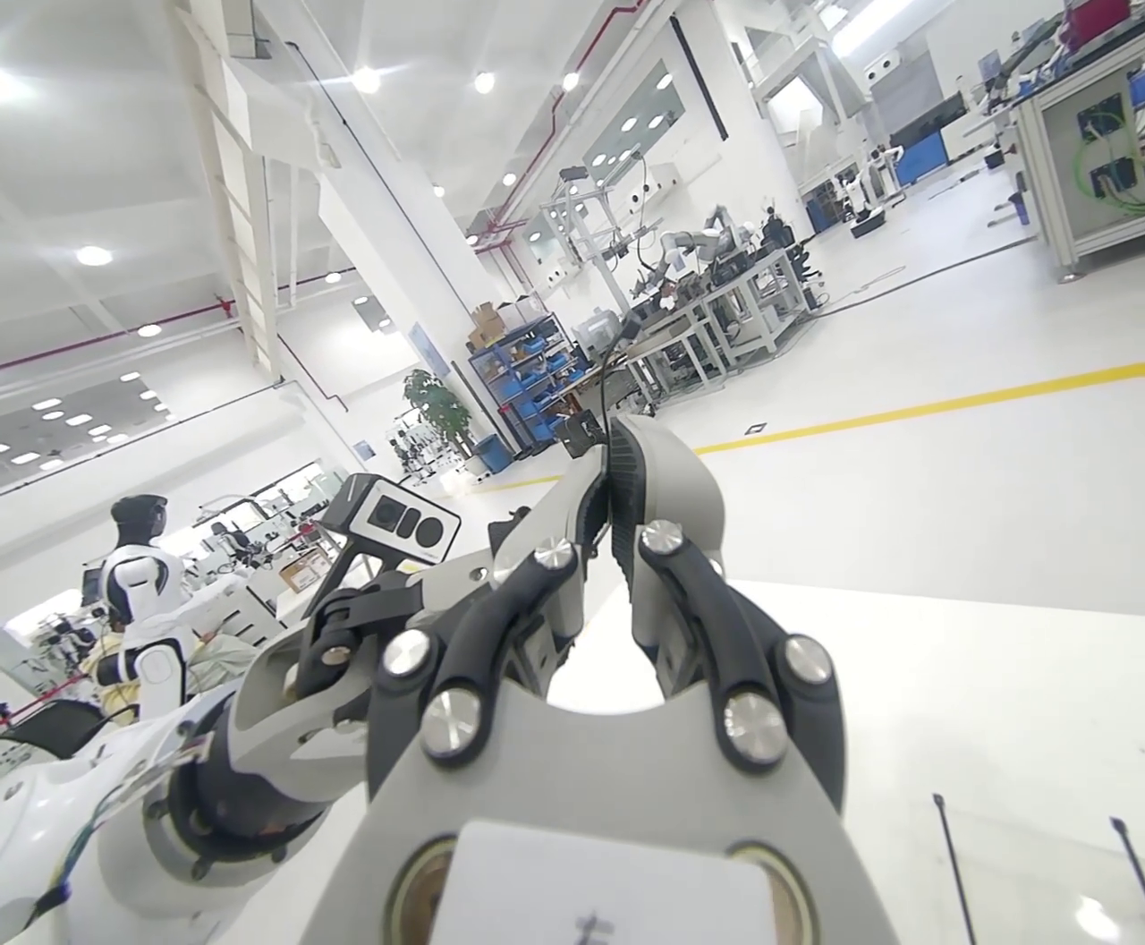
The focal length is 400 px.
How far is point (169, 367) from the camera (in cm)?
555.1
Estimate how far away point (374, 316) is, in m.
6.323
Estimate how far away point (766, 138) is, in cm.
516.0
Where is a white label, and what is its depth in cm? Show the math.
Location: (607, 883)
Endpoints: (445, 883), (770, 883)
Size in pixels = 770 - 445 = 325 px
True size ≈ 3.5 cm
Distance = focal length · true size / size in pixels = 400 · 3.5 / 325 = 4.3 cm
